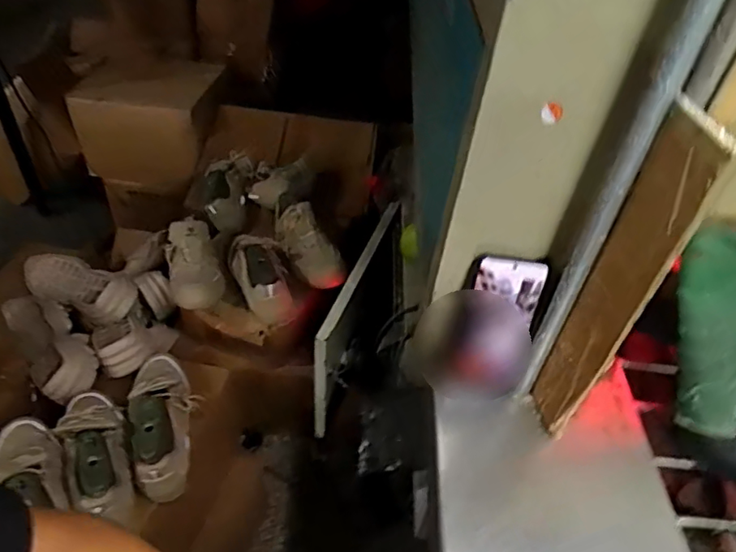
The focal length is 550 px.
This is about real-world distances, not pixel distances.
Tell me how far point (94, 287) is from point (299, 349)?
426mm

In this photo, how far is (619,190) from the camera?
1.482 ft

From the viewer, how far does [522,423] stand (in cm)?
64.2

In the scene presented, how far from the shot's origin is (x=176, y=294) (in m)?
1.004

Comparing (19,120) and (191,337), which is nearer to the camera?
(191,337)

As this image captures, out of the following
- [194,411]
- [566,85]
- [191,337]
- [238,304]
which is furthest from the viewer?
[191,337]

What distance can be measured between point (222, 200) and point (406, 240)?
508 millimetres

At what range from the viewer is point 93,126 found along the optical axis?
143.6 cm

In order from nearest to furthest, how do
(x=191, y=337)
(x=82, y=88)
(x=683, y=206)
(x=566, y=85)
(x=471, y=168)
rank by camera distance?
1. (x=683, y=206)
2. (x=566, y=85)
3. (x=471, y=168)
4. (x=191, y=337)
5. (x=82, y=88)

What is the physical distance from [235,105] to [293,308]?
718 millimetres

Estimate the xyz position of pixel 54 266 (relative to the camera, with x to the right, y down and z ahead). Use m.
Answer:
(-0.655, -0.019, 1.158)

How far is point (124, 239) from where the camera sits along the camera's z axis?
4.483 feet

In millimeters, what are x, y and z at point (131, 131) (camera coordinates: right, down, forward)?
(-617, -375, 1438)

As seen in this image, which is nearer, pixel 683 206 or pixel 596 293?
pixel 683 206

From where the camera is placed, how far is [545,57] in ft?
1.430

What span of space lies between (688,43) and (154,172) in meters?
1.384

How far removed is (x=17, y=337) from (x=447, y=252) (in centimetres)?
86.9

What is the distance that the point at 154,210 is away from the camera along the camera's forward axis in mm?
1577

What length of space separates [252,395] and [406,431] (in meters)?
0.509

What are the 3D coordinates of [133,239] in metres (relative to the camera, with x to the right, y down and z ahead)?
(-0.577, -0.089, 1.360)

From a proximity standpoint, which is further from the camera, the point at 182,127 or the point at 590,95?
the point at 182,127

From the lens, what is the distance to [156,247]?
1289mm

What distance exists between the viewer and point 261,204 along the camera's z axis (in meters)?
1.252
